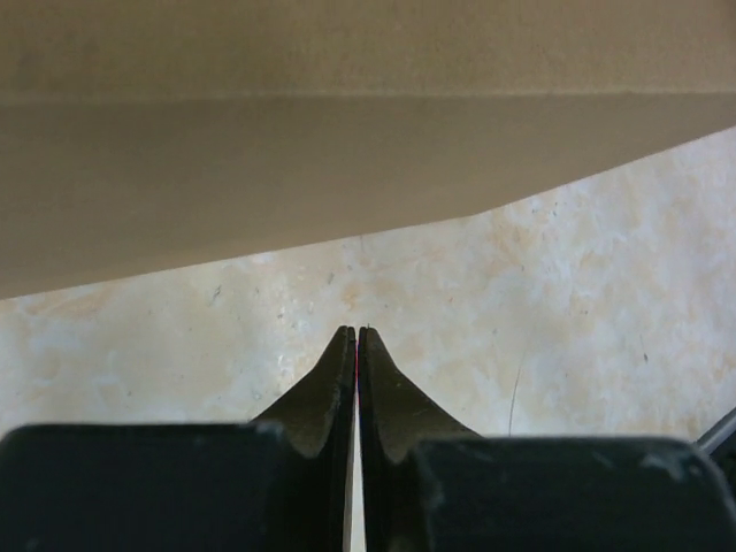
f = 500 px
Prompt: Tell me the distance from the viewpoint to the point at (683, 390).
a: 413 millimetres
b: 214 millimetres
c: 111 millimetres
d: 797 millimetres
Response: a

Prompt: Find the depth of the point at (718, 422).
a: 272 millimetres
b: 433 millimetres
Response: b

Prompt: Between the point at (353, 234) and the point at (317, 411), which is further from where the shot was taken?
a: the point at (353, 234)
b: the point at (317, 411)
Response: a

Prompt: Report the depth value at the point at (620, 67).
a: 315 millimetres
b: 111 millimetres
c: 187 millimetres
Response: b

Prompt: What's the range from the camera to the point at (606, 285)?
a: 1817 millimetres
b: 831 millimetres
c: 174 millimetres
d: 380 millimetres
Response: d

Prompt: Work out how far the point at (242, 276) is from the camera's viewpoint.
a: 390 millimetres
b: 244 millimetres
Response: b

